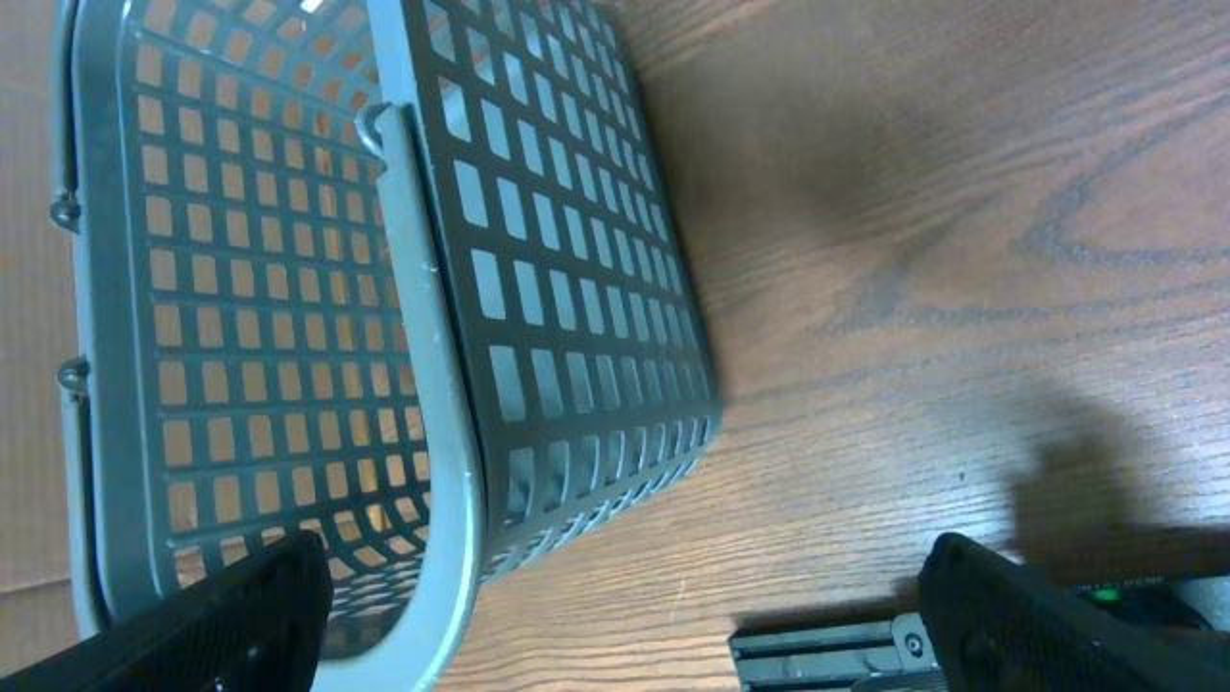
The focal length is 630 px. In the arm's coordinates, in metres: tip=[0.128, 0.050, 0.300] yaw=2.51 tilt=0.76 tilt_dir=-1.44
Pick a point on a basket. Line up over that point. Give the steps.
Basket: pixel (391, 368)
Spot straight below the gripper: (915, 441)
Offset right in the picture ~ -0.310 m
Offset up in the picture ~ 0.039 m
Picture right, in the arm's axes = (cos(yaw), sin(yaw)) = (cos(2.51), sin(2.51)) = (-0.807, 0.590)
Picture up, in the arm's axes = (-sin(yaw), cos(yaw)) = (-0.590, -0.807)
Move = offset right * picture right + offset up * picture up = -0.310 * (-0.807, 0.590) + 0.039 * (-0.590, -0.807) = (0.227, -0.214) m
Target = tip + move = (0.128, 0.050) + (0.227, -0.214) = (0.355, -0.164) m
Length of the move = sqrt(0.227**2 + (-0.214)**2) = 0.312 m
Already lined up (within 0.02 m)? 0.312 >= 0.02, so no
